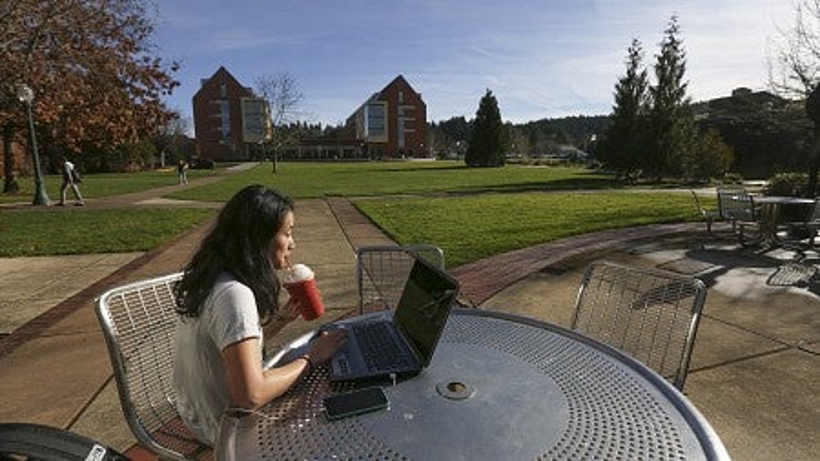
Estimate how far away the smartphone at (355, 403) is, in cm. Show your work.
Opposite edges: (324, 411), (387, 397)
Physical size parallel to the image plane ≈ 20.2 cm
Size in pixels = √((387 - 324)² + (411 - 397)²) = 65 px
Focal length ≈ 530 px
Distance from the camera = focal length · physical size / size in pixels = 530 · 20.2 / 65 = 164.7 cm
